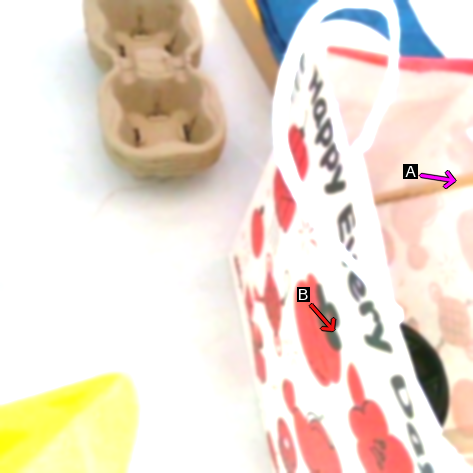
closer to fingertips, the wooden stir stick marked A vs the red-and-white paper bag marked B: red-and-white paper bag
